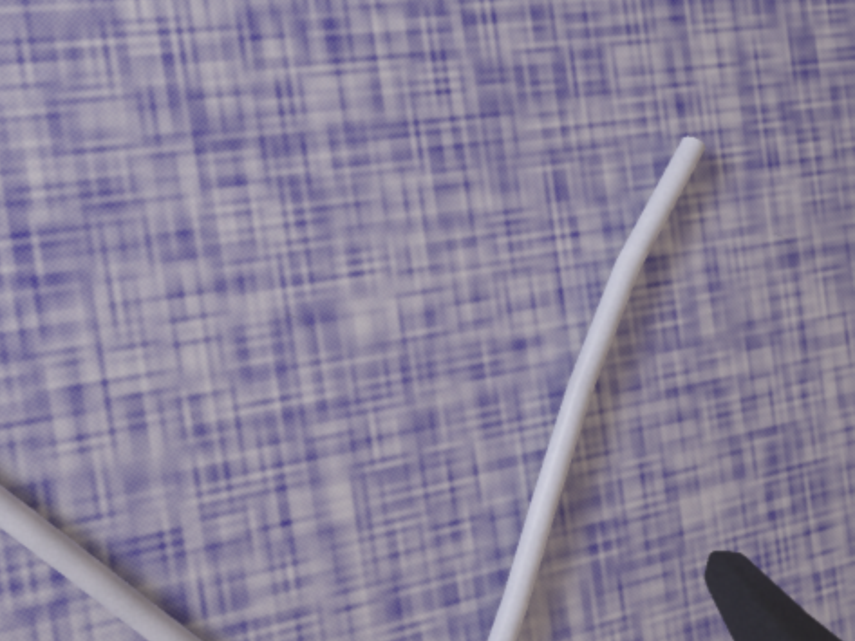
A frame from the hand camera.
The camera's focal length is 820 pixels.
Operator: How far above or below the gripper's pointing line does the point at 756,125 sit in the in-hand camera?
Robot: Up 17 millimeters.
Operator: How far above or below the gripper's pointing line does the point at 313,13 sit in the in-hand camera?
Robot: Up 51 millimeters.
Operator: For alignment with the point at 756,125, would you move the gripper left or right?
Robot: Right.
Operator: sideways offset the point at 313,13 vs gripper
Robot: Left 4 millimeters.
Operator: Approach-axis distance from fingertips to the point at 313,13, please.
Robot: 146 millimeters.
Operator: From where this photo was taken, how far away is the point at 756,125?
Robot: 248 millimeters.
